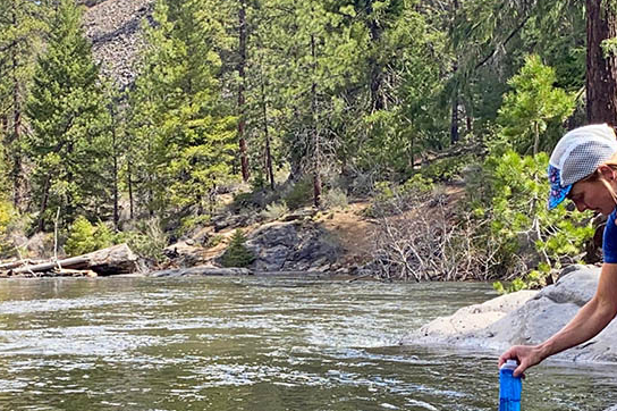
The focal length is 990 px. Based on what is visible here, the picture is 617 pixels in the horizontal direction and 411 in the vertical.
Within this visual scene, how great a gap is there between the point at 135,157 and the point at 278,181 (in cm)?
679

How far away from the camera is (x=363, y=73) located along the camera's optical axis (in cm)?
3688

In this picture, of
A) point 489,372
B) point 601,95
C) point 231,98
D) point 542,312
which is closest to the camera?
point 489,372

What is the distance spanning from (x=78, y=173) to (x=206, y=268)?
55.3 feet

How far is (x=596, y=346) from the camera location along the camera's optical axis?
8.33 meters

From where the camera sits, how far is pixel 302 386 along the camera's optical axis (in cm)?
673

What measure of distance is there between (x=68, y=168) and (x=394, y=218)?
21446 millimetres

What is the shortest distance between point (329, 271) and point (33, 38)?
32998 mm

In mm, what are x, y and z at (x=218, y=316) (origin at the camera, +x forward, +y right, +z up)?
(13127, -1210, -1484)

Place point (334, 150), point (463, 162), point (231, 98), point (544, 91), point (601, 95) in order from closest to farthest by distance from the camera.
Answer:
point (601, 95) < point (544, 91) < point (463, 162) < point (334, 150) < point (231, 98)

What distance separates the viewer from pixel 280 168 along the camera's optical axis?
49.0 metres

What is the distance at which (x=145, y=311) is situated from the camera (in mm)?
14150

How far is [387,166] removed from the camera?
3520 cm

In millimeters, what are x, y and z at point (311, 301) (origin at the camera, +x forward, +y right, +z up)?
(16139, 43, -1577)

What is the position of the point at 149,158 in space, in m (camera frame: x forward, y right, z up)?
(43.07, -6.98, 2.04)

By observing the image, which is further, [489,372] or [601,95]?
[601,95]

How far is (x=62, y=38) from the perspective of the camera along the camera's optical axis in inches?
1828

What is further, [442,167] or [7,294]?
[442,167]

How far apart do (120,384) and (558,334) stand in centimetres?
348

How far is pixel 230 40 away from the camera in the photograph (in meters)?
48.5

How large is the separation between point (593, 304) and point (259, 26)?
128ft

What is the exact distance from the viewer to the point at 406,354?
8.60m

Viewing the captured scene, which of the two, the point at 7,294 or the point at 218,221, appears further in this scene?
the point at 218,221
